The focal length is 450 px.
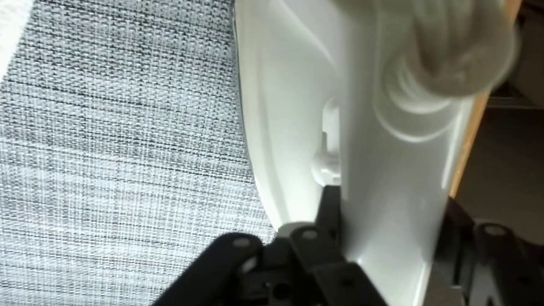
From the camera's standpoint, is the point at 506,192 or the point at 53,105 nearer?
the point at 53,105

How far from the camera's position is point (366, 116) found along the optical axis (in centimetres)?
12.7

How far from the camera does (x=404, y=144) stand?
0.127 metres

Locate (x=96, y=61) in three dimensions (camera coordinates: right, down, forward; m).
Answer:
(-0.088, -0.046, 0.232)

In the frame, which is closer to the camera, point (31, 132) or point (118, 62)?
point (118, 62)

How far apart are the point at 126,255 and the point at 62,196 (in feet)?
0.201

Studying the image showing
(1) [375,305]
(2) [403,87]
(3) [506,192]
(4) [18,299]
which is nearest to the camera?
(1) [375,305]

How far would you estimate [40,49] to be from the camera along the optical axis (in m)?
0.229

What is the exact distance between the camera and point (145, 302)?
34.2 centimetres

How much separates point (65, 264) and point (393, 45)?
0.933ft

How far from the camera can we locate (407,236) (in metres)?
0.139

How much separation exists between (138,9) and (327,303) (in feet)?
0.580

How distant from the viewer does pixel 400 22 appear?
0.391ft

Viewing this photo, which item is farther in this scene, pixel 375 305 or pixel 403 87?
pixel 403 87

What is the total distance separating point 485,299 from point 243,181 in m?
0.186

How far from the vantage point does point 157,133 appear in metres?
0.258

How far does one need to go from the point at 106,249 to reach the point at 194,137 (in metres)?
0.113

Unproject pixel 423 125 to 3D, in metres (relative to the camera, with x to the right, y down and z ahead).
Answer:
(0.043, -0.008, 0.124)

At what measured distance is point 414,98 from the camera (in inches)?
4.82

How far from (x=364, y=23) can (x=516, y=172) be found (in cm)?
65.6

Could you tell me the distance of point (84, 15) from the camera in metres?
0.218

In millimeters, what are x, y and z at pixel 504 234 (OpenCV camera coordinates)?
(65, 23, 120)

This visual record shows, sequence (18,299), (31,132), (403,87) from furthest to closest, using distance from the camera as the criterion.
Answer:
(18,299)
(31,132)
(403,87)
